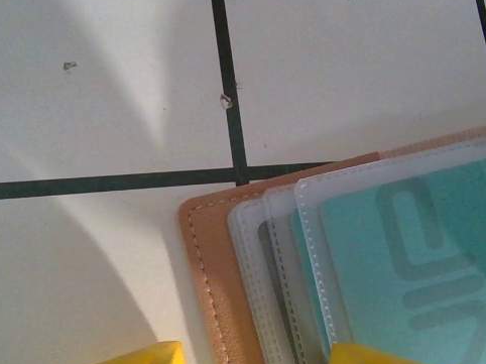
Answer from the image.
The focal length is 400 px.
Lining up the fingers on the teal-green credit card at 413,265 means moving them 1.7 inches right and 0.4 inches up.
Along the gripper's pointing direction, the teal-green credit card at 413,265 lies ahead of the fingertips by 1.0 inches.
